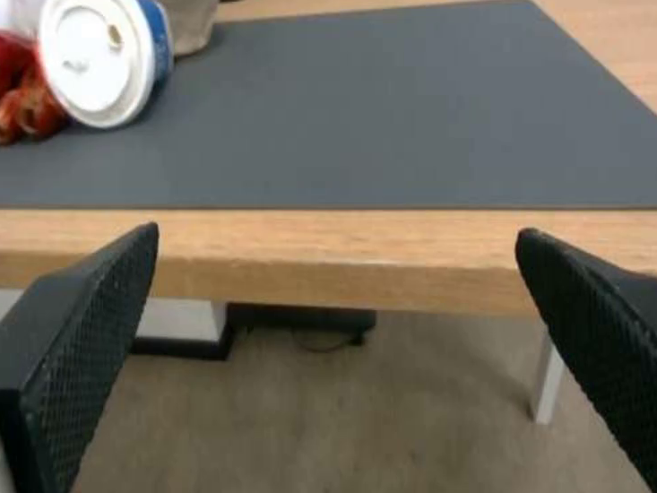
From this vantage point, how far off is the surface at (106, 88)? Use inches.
12.6 in
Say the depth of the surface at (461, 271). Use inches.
7.5 in
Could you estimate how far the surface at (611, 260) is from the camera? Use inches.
7.2 in
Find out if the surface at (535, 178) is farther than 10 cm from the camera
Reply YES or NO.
YES
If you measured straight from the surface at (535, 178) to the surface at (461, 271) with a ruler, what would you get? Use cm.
7.5 cm
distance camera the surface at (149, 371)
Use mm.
1184 mm
